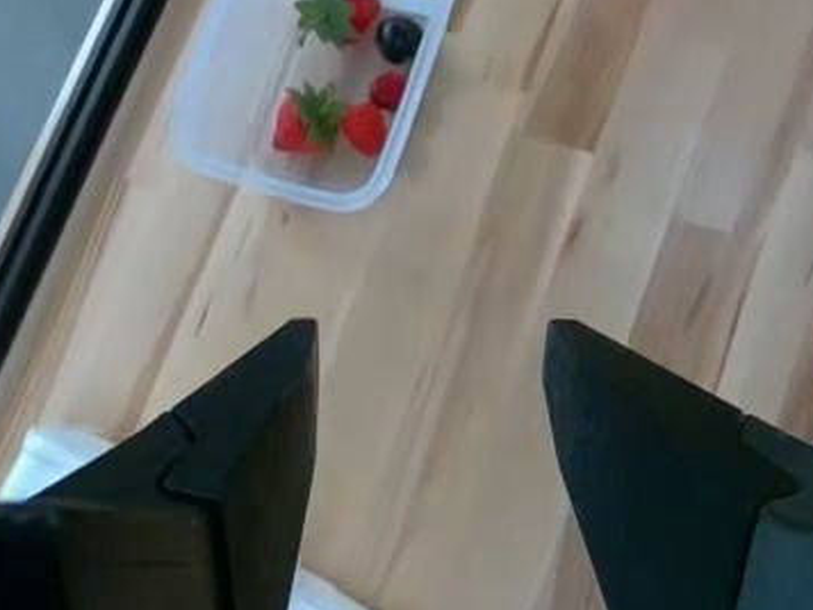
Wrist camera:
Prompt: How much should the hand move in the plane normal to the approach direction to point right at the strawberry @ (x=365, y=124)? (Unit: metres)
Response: Shift 0.019 m left and 0.028 m down.

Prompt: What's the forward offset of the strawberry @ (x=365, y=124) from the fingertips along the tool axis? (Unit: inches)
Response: 11.9 in along the approach axis.

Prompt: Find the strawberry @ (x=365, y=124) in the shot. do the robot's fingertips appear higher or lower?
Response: In the shot, the robot's fingertips appear lower than the strawberry @ (x=365, y=124).

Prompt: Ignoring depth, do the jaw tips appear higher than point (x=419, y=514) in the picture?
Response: Yes.

